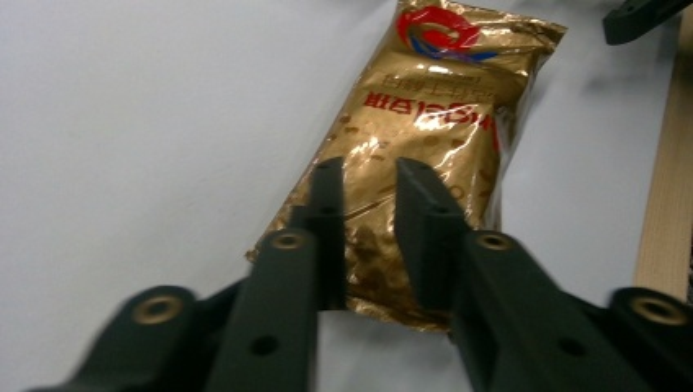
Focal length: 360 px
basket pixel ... not in frame
crinkled foil in view ... YES
